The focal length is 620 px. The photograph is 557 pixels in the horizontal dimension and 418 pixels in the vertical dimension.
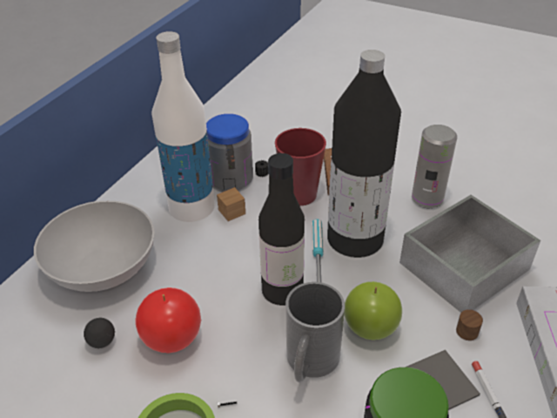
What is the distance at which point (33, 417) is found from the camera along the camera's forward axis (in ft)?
2.451

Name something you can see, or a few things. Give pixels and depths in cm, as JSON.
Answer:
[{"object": "ball", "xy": [99, 333], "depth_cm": 79.6}, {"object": "bin", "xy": [469, 252], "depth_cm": 93.8}, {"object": "bowl", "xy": [95, 246], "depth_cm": 95.5}, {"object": "bottle", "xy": [281, 233], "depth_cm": 77.7}]

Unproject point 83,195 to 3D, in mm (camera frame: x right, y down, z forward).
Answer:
(-361, -25, 1156)

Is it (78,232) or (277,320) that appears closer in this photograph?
(277,320)

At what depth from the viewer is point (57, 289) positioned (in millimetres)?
898

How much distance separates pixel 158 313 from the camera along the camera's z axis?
768 mm

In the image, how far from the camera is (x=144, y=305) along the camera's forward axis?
30.85 inches

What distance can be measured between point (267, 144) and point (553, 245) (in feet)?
1.697

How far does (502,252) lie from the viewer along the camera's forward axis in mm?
937

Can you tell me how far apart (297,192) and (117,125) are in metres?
0.402

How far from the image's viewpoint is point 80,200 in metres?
1.152

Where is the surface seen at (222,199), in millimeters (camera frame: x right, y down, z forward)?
(-89, -15, 989)

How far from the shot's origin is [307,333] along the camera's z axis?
2.380 ft

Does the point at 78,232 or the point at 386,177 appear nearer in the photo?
the point at 386,177

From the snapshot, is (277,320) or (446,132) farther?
(446,132)

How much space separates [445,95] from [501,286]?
1.720 ft

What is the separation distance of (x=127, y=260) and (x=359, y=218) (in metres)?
0.350

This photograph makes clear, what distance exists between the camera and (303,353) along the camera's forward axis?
2.333ft
